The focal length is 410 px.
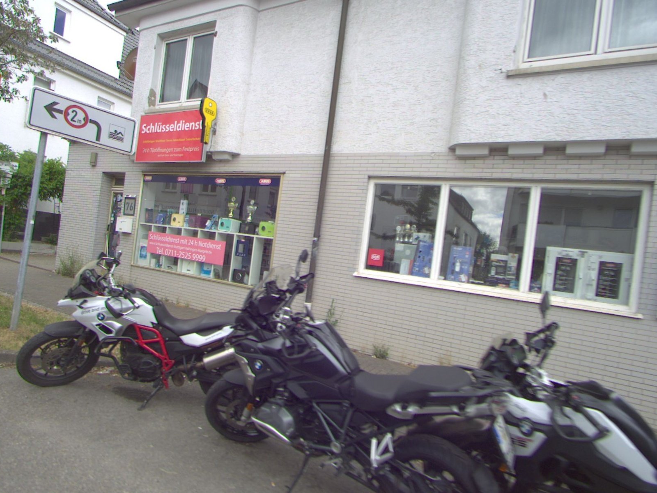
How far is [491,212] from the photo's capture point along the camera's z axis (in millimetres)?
8962

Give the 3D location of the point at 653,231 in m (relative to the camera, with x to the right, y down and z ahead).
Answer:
(3.69, -0.16, 4.76)

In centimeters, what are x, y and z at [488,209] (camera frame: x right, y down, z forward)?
(349, -77, 900)

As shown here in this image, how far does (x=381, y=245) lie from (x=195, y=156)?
15.7ft

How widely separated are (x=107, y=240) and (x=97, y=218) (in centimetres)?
57

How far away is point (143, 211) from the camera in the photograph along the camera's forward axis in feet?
29.9

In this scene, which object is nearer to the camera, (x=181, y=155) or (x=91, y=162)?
(x=181, y=155)

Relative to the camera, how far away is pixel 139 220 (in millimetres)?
9044

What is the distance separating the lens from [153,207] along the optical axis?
935 cm

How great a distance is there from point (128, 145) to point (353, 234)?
3.49 m

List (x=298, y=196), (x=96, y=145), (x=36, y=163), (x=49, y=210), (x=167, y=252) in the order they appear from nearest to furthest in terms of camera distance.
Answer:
(x=96, y=145) < (x=298, y=196) < (x=167, y=252) < (x=36, y=163) < (x=49, y=210)

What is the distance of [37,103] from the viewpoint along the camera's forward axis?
4.86 meters

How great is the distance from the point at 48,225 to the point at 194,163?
38.9ft

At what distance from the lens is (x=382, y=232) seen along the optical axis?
10129mm

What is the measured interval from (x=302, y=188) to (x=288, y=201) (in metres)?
0.36

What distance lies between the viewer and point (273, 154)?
7.37 m

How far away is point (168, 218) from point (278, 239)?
3.07 meters

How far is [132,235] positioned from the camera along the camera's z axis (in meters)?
9.06

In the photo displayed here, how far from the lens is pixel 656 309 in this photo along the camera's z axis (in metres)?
4.66

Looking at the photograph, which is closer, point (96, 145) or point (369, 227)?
point (96, 145)

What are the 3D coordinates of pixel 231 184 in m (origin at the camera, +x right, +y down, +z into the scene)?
(-1.86, -1.14, 7.76)

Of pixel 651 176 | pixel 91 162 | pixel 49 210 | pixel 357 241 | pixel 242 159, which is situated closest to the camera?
pixel 651 176

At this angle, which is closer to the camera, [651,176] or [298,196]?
[651,176]
